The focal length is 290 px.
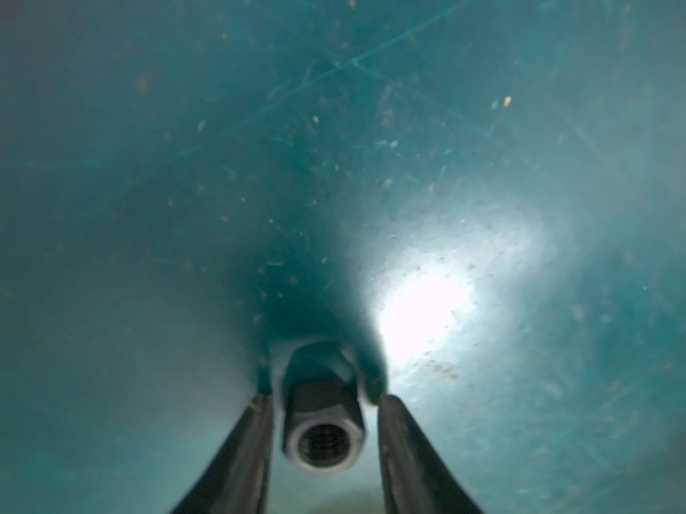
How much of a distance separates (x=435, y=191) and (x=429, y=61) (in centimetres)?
2.9

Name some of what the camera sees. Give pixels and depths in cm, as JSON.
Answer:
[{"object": "black nut", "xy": [323, 426], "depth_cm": 9.0}]

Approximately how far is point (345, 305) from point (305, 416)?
1.24 inches

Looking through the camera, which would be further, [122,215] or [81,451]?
[81,451]

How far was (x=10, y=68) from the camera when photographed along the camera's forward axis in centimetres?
5.7

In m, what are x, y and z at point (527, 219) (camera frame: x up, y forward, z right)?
(0.010, 0.084, 0.052)

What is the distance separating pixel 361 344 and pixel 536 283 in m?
0.056

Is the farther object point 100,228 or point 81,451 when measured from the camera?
point 81,451

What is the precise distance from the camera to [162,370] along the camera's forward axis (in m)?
0.085

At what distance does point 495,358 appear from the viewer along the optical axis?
0.325 feet

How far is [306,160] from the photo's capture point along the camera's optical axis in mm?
71

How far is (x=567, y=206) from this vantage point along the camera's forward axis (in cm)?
8.4

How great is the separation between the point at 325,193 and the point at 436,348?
59mm

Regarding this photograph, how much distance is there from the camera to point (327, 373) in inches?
3.65

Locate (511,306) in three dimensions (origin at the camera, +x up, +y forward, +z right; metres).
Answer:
(-0.014, 0.093, 0.052)

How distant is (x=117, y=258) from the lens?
72mm

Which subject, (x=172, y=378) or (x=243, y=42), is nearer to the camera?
(x=243, y=42)

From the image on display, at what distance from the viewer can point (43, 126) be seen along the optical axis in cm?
6.1
